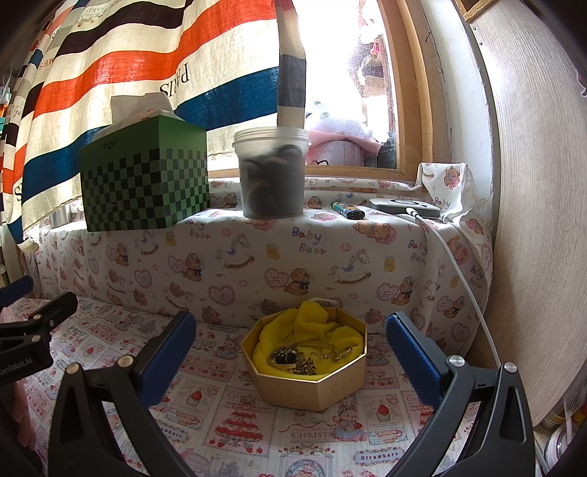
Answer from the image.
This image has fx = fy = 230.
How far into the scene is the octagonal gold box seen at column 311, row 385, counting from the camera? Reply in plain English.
Close to 144 mm.
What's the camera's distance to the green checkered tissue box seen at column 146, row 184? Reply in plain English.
Close to 209 mm.
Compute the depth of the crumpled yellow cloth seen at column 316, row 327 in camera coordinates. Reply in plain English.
About 236 mm.
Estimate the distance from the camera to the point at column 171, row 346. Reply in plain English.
Roughly 76 mm.
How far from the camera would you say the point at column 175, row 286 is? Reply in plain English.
274 mm from the camera.
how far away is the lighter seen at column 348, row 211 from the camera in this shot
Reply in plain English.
Its depth is about 250 mm.
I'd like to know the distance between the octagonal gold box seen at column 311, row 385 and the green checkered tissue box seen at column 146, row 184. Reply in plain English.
Around 259 mm, point to point.
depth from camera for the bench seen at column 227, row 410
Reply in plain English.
Roughly 155 mm from the viewpoint.
